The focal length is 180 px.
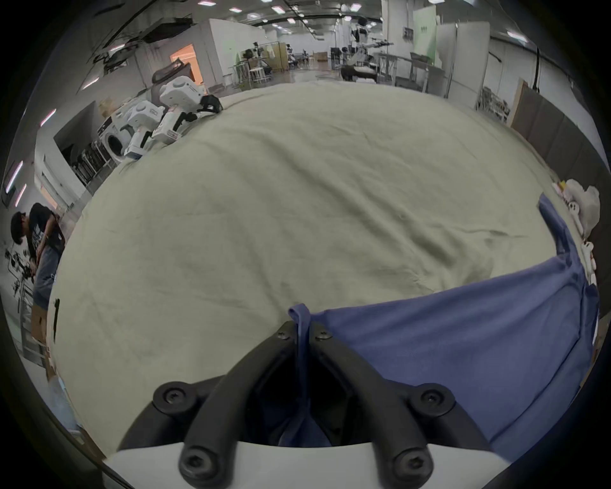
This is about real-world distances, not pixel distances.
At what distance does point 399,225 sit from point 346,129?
7.43 inches

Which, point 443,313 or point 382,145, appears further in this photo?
point 382,145

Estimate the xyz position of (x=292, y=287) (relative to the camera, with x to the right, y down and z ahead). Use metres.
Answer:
(-0.009, 0.027, 0.115)

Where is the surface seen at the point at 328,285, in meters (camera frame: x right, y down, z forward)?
(0.015, 0.026, 0.113)

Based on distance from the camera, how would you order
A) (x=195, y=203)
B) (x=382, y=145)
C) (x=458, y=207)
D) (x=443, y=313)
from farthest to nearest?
(x=382, y=145) → (x=195, y=203) → (x=458, y=207) → (x=443, y=313)

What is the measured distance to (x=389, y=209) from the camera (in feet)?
0.463

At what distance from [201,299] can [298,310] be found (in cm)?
7.3

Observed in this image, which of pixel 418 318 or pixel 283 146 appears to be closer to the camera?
pixel 418 318

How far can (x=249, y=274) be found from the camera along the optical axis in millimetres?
122

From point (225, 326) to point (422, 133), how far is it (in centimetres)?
37.0

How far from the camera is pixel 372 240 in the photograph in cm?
12.7

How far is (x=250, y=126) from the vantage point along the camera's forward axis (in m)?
0.279

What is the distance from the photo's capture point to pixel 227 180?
0.613 feet

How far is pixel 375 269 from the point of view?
0.115 m

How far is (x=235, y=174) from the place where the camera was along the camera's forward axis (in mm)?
192

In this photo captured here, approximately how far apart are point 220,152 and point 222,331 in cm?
25.0

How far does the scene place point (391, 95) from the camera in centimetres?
37.8

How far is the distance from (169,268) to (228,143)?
8.68 inches

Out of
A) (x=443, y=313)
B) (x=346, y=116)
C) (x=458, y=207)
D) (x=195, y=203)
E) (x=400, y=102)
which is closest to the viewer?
(x=443, y=313)

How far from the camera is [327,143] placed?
209 mm

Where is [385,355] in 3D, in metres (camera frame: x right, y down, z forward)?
(0.049, 0.068, 0.090)

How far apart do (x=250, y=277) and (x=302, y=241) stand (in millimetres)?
46

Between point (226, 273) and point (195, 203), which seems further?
point (195, 203)
